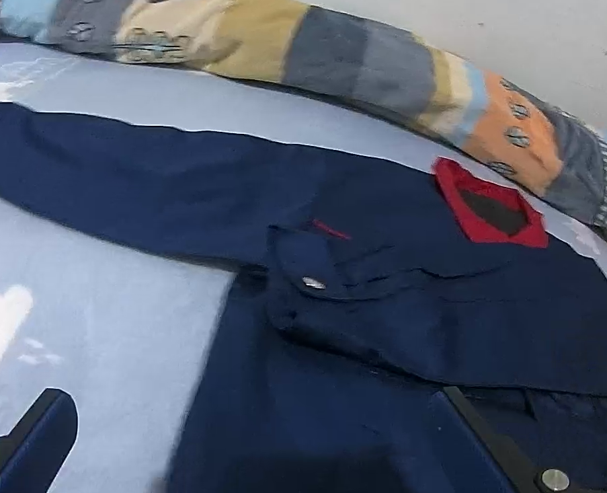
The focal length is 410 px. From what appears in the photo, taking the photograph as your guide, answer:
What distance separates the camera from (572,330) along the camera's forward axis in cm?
36.8

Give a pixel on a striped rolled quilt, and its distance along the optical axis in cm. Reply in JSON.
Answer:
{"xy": [271, 27], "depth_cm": 54.3}

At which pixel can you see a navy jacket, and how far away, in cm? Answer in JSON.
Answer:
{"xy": [406, 316], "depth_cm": 30.8}

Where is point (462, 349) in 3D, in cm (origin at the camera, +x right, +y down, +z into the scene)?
(12.9, 7.9, 30.8)

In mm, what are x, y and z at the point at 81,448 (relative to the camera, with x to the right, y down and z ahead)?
(-117, 108, 181)

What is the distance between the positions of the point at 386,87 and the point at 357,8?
527 millimetres

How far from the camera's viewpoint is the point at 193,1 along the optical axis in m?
0.534

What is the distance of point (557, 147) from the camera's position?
588 millimetres

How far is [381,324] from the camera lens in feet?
0.963

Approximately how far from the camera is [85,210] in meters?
0.303

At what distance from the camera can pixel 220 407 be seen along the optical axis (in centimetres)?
22.2

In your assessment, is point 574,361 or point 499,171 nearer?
point 574,361

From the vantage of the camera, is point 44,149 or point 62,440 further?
point 44,149

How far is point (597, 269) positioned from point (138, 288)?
0.603 metres

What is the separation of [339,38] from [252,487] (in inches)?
22.14

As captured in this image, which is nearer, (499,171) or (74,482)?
(74,482)

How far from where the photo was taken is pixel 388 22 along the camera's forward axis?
948mm

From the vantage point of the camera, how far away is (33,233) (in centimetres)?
27.7

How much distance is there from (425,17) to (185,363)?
103.0 cm
